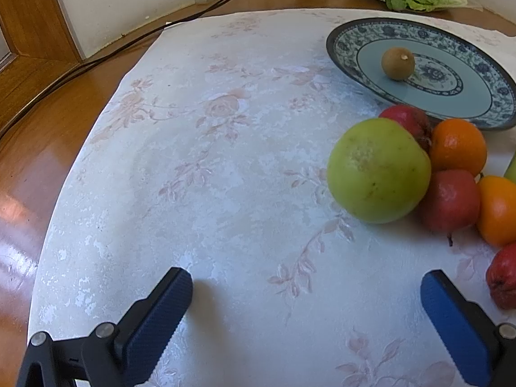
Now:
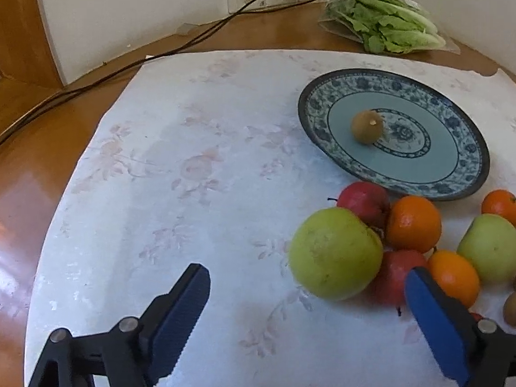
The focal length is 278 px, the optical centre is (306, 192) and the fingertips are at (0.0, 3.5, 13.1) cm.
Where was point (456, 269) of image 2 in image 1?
[508, 194]
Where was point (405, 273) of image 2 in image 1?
[455, 194]
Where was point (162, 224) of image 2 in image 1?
[185, 159]
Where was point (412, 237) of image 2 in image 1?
[458, 158]
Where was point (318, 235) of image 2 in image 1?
[360, 141]
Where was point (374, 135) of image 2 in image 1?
[406, 71]
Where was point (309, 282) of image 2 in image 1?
[352, 197]
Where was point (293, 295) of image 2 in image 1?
[332, 224]
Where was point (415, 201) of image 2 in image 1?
[458, 122]
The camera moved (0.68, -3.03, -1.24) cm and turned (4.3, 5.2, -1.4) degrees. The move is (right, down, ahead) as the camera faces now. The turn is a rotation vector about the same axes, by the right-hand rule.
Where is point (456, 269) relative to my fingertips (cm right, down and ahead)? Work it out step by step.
Same point in image 1: (508, 194)
Lens distortion: too large to triangulate
Estimated depth ≈ 12.7 cm
Right of the camera ≈ 7.9 cm
Down from the camera ≈ 4.1 cm
Offset = (right, down, depth) - fingertips = (7.9, 4.1, 12.7) - (0.0, 3.5, 13.1) = (7.9, 0.6, -0.4) cm
Between the fingers? no
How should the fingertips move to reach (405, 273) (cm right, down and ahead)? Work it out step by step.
Same point in image 1: (455, 194)
Lens distortion: too large to triangulate
Estimated depth ≈ 12.7 cm
Right of the camera ≈ 4.9 cm
Down from the camera ≈ 4.0 cm
Offset = (right, down, depth) - fingertips = (4.9, 4.0, 12.7) - (0.0, 3.5, 13.1) = (4.9, 0.5, -0.4) cm
Between the fingers? maybe
